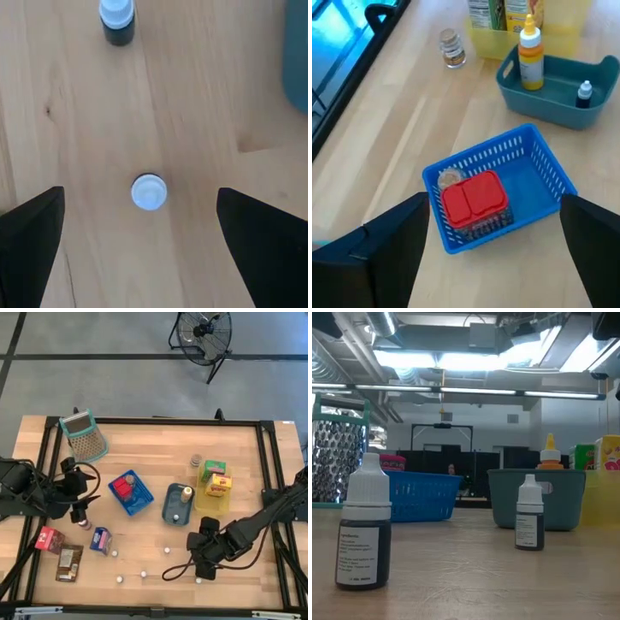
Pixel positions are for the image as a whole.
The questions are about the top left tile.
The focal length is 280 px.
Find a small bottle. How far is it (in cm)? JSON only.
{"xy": [148, 191], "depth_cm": 13.1}
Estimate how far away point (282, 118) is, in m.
0.166
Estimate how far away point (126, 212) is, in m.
0.172
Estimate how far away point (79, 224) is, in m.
0.173
